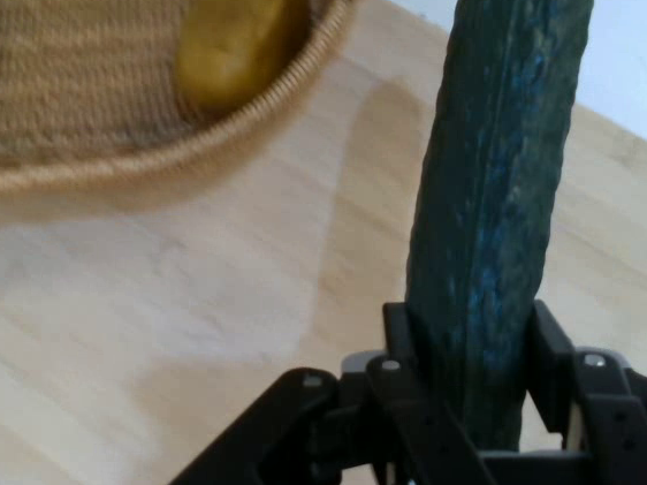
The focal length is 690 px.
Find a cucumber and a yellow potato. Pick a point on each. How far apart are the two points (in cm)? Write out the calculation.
Cucumber: pixel (503, 176), depth ≈ 15.8 cm
Yellow potato: pixel (240, 28), depth ≈ 34.1 cm
Offset across the image ≈ 12.0 cm
Depth offset = 34.1 − 15.8 = 18.3 cm
Distance = √(offset across the image² + depth offset²) = √(12.0² + 18.3²) = 21.9 cm
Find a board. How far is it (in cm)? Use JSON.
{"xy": [198, 315], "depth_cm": 35.1}
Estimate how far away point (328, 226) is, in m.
0.365
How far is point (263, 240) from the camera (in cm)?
36.2
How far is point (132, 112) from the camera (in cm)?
38.0
